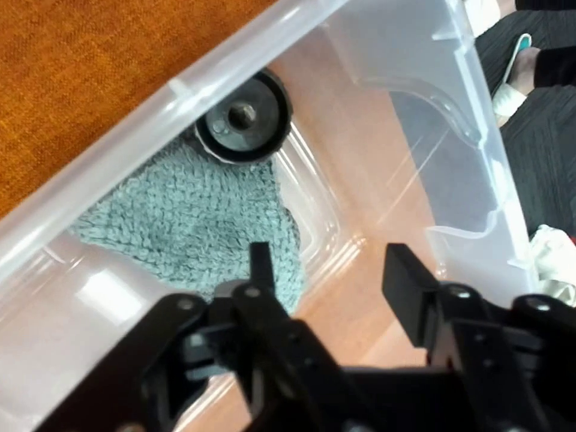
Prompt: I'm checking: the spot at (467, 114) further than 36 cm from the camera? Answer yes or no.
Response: no

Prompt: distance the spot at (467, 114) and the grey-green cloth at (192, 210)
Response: 14.9 cm

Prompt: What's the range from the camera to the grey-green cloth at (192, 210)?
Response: 24.3 cm

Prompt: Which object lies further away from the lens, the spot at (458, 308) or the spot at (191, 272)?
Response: the spot at (191, 272)

